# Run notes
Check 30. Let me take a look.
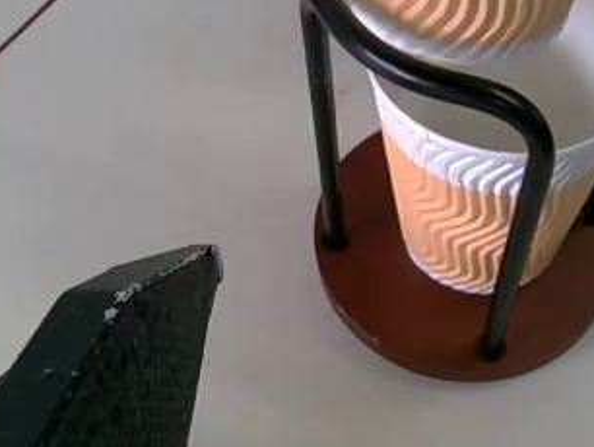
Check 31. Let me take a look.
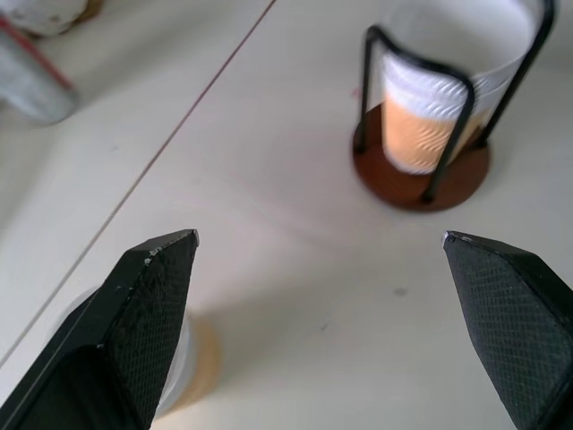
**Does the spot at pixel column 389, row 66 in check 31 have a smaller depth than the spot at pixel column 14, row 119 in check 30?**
yep

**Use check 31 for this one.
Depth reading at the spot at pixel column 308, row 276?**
23.8 centimetres

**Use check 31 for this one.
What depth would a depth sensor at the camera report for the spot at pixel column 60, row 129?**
32.7 centimetres

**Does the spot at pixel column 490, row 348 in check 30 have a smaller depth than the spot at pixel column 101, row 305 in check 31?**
nope

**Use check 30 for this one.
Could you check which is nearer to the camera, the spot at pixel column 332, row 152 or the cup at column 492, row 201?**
the cup at column 492, row 201

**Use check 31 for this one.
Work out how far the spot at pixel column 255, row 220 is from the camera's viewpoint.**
26.1 centimetres

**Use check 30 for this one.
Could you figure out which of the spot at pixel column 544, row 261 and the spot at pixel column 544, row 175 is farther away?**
the spot at pixel column 544, row 261

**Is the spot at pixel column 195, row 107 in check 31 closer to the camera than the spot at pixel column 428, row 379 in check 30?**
nope

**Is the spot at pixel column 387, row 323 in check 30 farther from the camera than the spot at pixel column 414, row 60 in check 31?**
yep

